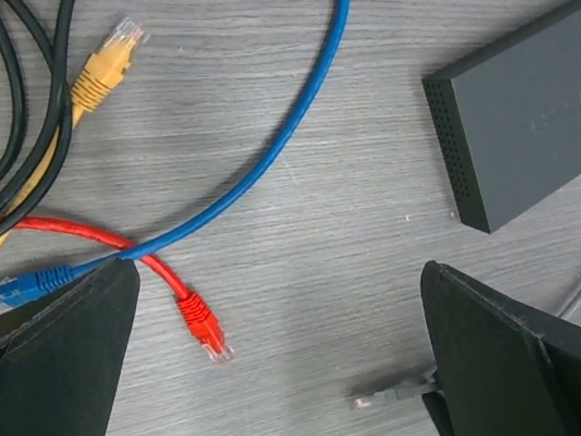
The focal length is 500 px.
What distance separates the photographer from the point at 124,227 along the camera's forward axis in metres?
0.24

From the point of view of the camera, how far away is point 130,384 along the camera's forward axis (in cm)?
25.8

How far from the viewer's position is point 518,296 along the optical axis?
14.10 inches

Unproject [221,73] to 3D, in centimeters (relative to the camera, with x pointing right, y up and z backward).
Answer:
(-3.3, 6.9, -23.5)

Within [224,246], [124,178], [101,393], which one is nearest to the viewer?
[101,393]

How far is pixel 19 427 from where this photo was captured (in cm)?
8.3

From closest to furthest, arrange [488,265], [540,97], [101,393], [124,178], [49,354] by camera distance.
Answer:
[49,354] → [101,393] → [124,178] → [540,97] → [488,265]

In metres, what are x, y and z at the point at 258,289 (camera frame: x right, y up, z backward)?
(-0.017, -0.039, -0.273)

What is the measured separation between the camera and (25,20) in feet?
0.64

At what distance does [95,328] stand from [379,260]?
210mm

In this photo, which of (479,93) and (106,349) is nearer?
(106,349)

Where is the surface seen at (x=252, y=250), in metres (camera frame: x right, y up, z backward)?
(-0.020, -0.017, -0.265)

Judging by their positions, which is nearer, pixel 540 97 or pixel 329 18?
pixel 329 18

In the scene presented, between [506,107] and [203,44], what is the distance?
0.557 ft

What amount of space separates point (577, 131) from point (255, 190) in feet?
0.68

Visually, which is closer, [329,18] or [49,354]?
[49,354]

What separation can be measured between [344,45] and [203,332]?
165 mm

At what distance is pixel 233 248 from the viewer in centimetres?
26.1

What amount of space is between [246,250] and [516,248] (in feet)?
0.65

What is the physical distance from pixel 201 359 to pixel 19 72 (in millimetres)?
166

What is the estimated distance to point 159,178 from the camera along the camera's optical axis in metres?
0.24

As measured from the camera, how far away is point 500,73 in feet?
0.88

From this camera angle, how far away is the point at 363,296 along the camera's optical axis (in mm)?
302
